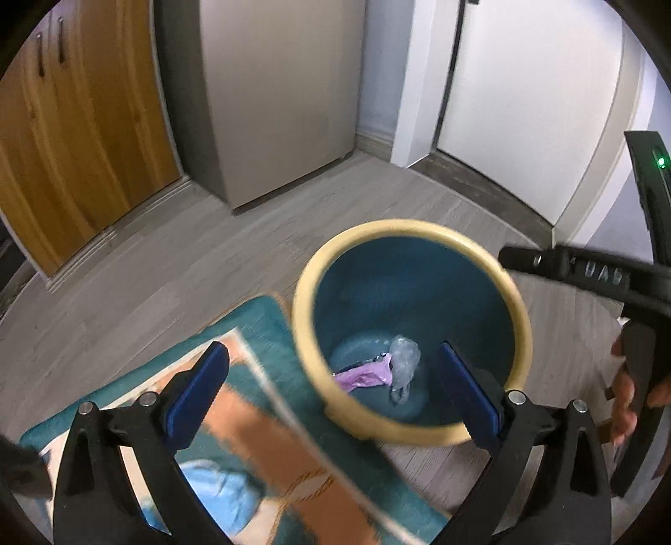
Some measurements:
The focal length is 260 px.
Distance of the spot at pixel column 521, row 265 from the lens? (Unit: cm) Answer: 13.3
What's the range from the camera to the spot at pixel column 252, row 329? (Unit: cm) Answer: 24.7
Of the spot at pixel column 487, row 340 and the spot at pixel column 300, row 450, which is a longer way from the camera? Answer: spot at pixel column 487, row 340
the spot at pixel column 335, row 408 vs the spot at pixel column 466, row 162, which is further away Answer: spot at pixel column 466, row 162
Estimate how far from the lens the spot at pixel column 213, row 123 is. (Unit: cm) Answer: 48.2
